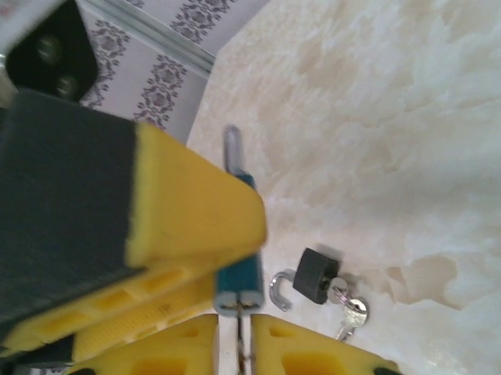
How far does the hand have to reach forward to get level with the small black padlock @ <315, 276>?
12.2 cm
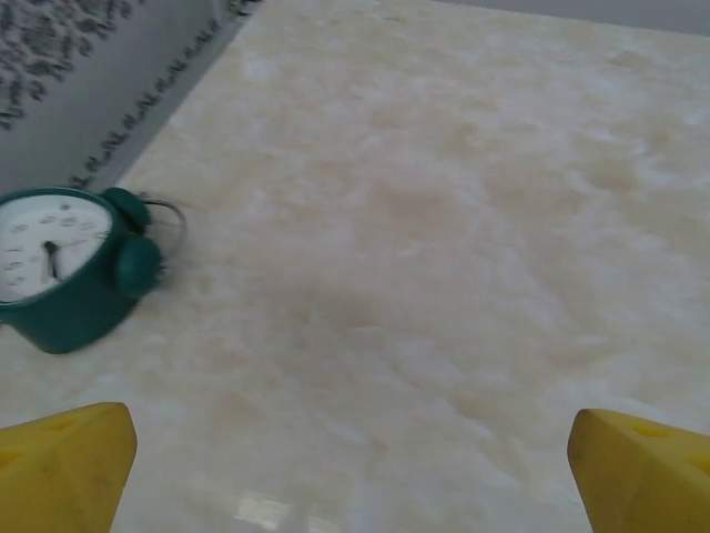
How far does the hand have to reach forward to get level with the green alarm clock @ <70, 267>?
14.2 cm
